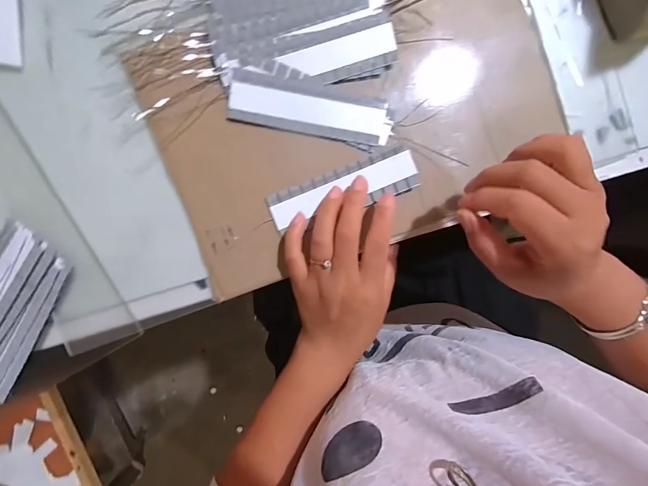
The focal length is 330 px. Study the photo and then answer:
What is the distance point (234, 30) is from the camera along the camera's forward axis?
26.8 centimetres

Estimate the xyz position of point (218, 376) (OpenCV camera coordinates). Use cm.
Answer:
(-35.5, 44.7, 111.7)

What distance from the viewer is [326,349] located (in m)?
0.288

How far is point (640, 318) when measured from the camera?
0.248 metres

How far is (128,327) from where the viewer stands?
291mm

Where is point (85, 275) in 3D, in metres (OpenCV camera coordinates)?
(-0.205, 0.028, 0.287)

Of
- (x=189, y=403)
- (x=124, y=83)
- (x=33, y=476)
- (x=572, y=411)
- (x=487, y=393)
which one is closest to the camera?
(x=572, y=411)

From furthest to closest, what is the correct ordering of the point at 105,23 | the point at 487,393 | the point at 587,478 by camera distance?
the point at 105,23 → the point at 487,393 → the point at 587,478

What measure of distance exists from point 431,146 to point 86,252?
311mm

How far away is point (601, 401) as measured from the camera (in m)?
0.210

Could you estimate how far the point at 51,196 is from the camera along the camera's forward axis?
0.927 feet

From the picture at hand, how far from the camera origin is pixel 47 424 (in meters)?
0.660

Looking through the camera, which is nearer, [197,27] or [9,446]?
[197,27]

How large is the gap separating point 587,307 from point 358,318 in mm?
172

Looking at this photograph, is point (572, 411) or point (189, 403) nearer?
point (572, 411)

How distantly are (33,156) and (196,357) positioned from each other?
948 mm

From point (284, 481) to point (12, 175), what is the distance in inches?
13.57

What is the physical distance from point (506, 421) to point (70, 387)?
115.3cm

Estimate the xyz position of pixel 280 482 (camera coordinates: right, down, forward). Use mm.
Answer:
(-37, 202, 281)

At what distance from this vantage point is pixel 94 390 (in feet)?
3.261

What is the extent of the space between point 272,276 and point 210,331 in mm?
928

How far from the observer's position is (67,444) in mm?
660

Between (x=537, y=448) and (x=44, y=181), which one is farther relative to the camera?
(x=44, y=181)
